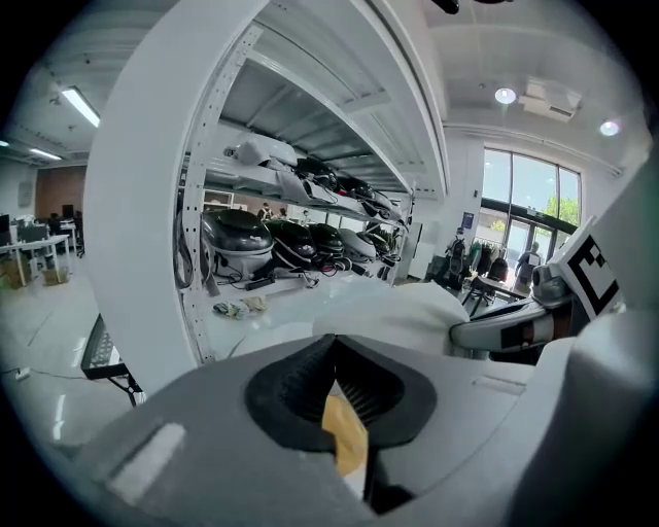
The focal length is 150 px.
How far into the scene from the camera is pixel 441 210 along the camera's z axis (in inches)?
149.73

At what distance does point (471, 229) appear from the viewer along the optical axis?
3.38m

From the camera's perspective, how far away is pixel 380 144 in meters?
2.29

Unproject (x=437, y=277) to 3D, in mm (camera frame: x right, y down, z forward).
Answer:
(2879, 426, 3759)

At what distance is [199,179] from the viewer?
313 mm

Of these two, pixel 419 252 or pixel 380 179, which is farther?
pixel 419 252

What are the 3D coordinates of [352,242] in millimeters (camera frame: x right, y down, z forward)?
(169, -154, 1218)

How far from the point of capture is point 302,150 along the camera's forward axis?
1086 mm

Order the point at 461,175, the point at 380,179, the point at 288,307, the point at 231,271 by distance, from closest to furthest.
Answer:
1. the point at 231,271
2. the point at 288,307
3. the point at 380,179
4. the point at 461,175

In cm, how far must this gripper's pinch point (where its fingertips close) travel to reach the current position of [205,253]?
51.8

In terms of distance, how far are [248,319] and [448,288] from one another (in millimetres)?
4441

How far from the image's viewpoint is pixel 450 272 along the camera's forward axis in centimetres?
355.6

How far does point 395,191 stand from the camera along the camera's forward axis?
1.67m

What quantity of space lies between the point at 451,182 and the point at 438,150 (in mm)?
2478

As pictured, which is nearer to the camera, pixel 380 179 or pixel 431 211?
pixel 380 179

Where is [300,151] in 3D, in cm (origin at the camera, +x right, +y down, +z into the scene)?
(-24.9, -88.0, 107.9)

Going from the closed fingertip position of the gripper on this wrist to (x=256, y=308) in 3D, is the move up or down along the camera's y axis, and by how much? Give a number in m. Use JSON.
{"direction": "down", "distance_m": 0.266}

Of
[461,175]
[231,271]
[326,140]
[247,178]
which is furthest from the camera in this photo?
[461,175]

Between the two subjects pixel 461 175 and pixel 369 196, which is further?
pixel 461 175

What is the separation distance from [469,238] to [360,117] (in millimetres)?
4037

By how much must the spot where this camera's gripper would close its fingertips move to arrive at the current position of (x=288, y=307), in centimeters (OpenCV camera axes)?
(-33.8, 30.0, 104.9)

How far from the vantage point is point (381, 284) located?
1.99m

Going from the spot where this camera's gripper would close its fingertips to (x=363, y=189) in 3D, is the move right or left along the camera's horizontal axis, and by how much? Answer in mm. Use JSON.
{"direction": "right", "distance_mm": 221}

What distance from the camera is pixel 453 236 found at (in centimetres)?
366.9

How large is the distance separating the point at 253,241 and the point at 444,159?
11.116ft

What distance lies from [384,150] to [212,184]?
2923 mm

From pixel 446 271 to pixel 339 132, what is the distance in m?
4.29
